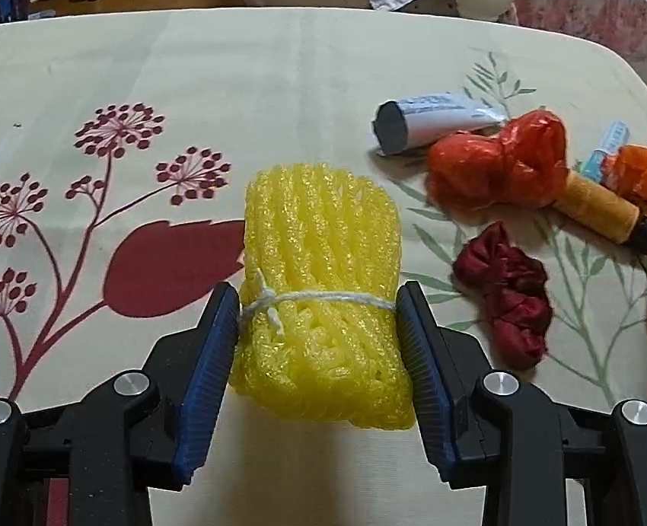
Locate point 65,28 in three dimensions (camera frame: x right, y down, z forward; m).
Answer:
(-0.235, -0.201, 0.338)

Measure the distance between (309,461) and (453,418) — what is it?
10.2 centimetres

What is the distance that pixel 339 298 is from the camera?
104 millimetres

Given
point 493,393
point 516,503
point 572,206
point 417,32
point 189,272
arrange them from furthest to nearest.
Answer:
point 417,32, point 572,206, point 189,272, point 493,393, point 516,503

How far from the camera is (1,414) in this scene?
0.210 ft

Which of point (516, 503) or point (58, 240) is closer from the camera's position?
point (516, 503)

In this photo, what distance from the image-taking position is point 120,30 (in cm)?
33.6

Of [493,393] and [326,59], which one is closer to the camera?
[493,393]

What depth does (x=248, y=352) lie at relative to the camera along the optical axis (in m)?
0.10

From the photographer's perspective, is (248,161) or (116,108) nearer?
(248,161)

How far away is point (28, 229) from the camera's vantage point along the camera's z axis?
0.21 metres

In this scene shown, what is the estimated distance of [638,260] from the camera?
22.5 cm

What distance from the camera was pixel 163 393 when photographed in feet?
0.26

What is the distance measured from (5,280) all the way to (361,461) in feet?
0.59

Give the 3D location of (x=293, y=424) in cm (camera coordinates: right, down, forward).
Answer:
(-1.1, 6.1, 17.0)

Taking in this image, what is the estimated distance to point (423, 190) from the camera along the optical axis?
0.800 feet

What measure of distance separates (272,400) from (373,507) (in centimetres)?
8.9

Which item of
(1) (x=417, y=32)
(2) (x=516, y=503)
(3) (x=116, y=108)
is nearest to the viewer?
(2) (x=516, y=503)

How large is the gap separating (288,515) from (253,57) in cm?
29.2

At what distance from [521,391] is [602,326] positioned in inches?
6.30

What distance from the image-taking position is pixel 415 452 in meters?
0.17

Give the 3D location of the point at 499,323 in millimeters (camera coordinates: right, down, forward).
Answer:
(73, 27, 187)

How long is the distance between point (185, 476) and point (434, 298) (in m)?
0.16
